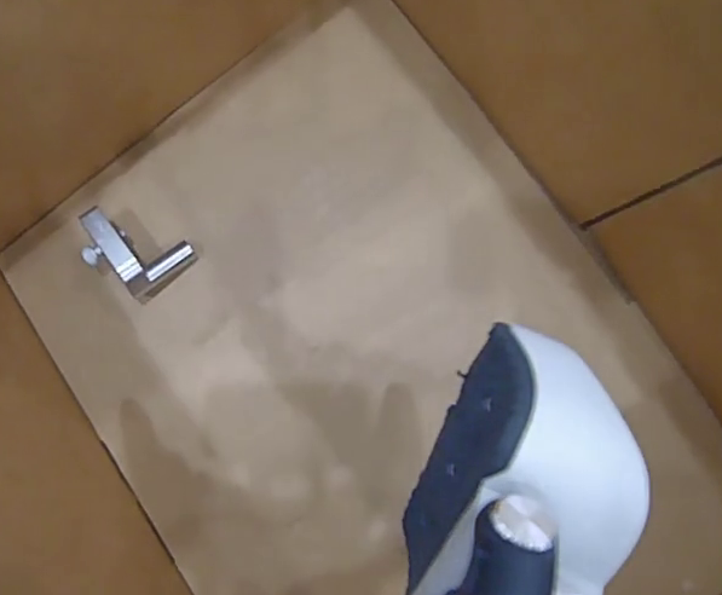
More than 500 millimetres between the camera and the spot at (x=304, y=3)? no
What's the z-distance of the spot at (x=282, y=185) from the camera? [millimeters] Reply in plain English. From where the picture was taken, the spot at (x=282, y=185) is about 256 millimetres away.
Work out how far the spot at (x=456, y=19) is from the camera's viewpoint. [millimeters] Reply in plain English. Seen from the camera, the spot at (x=456, y=19) lies at a depth of 229 millimetres.
